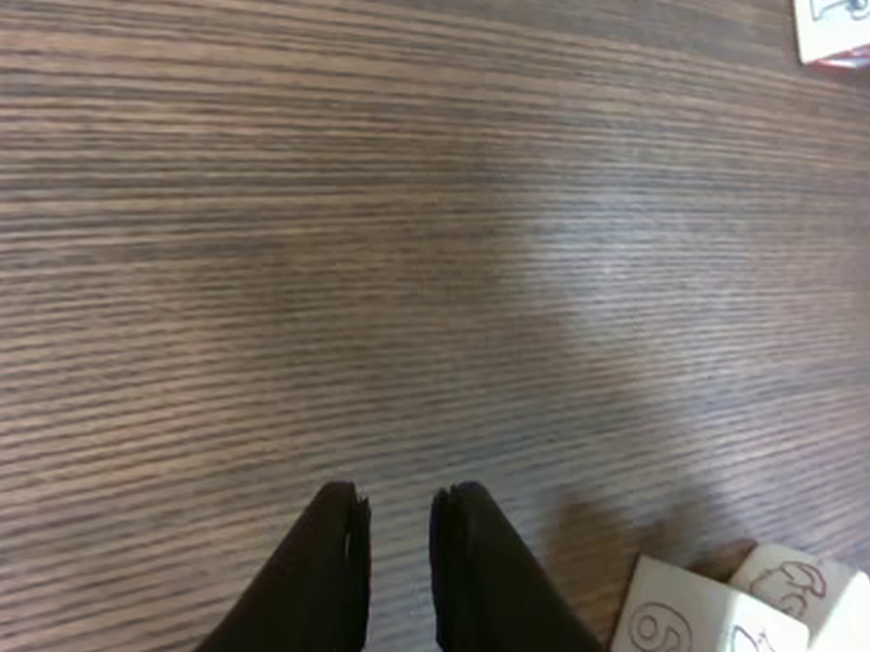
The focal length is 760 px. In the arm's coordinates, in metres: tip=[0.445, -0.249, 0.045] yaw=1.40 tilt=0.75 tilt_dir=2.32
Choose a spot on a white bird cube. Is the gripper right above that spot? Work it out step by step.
White bird cube: at (697, 625)
Spot straight below the gripper: (260, 459)
Offset right in the picture ≈ 0.095 m
Offset up in the picture ≈ -0.039 m
Picture right, in the arm's axes = (cos(yaw), sin(yaw)) = (cos(1.40), sin(1.40)) = (0.170, 0.985)
Picture up, in the arm's axes = (-sin(yaw), cos(yaw)) = (-0.985, 0.170)
Move = offset right * picture right + offset up * picture up = 0.095 * (0.170, 0.985) + (-0.039) * (-0.985, 0.170) = (0.055, 0.087) m
Target = tip + move = (0.445, -0.249) + (0.055, 0.087) = (0.500, -0.162) m
Distance to move = sqrt(0.055^2 + 0.087^2) = 0.103 m
Lined up (within 0.02 m)? 0.103 >= 0.02, so no
